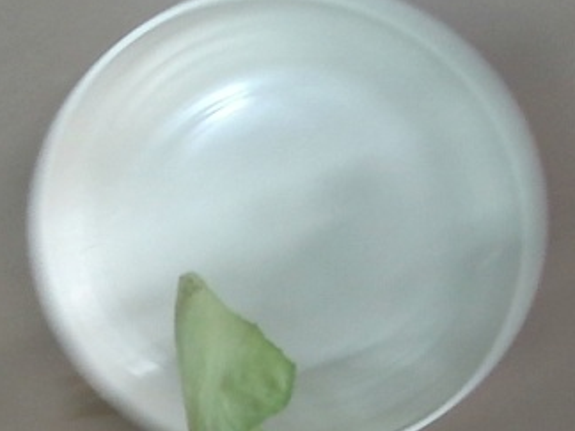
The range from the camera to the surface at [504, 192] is 27.3 centimetres.
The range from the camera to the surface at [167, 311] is 30.0 centimetres.
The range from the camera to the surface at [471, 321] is 29.0 centimetres.
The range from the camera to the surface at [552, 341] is 30.6 centimetres.
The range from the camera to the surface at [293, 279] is 29.7 centimetres.
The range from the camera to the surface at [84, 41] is 27.8 centimetres.
